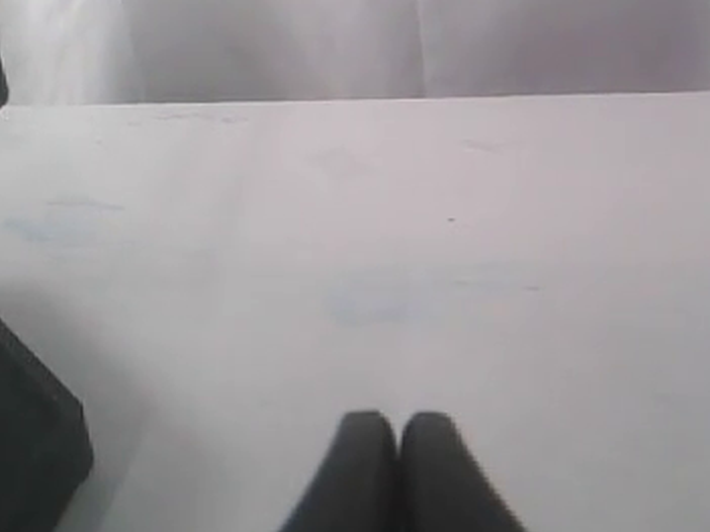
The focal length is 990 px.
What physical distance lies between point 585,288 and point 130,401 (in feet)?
0.737

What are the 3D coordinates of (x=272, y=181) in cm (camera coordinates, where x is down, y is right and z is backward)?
(-5.3, -5.2, -62.4)

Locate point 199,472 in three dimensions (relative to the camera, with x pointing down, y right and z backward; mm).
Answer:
(81, -61, -396)

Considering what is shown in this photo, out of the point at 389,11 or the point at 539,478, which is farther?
the point at 389,11

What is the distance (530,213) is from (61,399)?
0.282m

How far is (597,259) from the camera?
517mm

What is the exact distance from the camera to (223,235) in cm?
56.5

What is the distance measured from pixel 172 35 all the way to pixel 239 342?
1.317ft

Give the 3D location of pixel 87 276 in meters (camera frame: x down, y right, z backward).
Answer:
(0.005, -0.141, -0.533)

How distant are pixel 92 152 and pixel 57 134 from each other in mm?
49

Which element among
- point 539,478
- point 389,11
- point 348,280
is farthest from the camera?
point 389,11

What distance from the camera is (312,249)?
1.788 feet

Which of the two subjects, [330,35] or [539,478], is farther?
[330,35]

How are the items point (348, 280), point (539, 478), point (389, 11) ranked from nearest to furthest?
1. point (539, 478)
2. point (348, 280)
3. point (389, 11)

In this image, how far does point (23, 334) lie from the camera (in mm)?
488

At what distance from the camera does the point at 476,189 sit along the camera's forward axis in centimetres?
59.7

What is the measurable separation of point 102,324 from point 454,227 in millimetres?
197

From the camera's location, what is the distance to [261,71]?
0.796 m

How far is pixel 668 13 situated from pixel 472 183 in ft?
0.751

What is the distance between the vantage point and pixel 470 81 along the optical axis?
767 mm

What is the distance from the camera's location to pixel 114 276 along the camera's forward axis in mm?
531

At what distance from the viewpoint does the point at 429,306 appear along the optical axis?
0.489 m

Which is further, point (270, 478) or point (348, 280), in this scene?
point (348, 280)
